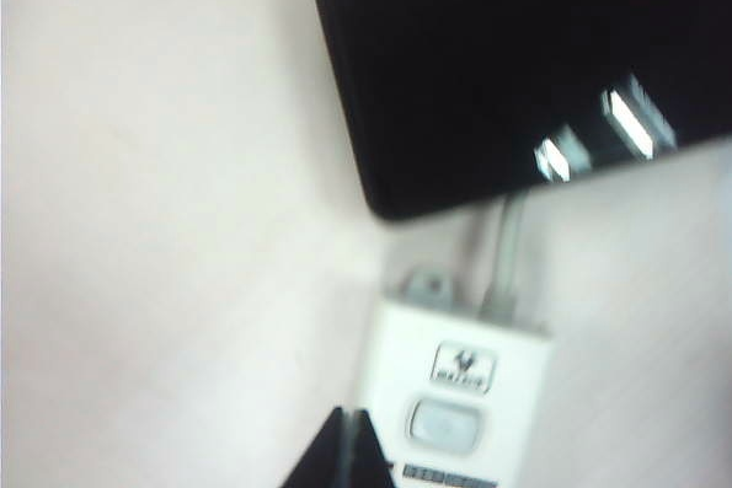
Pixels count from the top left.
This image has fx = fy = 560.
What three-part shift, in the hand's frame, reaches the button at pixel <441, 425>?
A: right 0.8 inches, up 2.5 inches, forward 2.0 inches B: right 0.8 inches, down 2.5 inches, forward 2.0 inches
B: right 0.8 inches, down 2.5 inches, forward 2.0 inches
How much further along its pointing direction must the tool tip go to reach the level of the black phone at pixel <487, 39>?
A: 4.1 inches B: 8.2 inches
A: 4.1 inches
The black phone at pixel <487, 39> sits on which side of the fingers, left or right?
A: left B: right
B: right
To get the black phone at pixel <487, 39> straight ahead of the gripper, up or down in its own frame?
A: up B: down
A: up
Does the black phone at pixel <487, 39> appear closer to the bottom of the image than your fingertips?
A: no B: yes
A: no
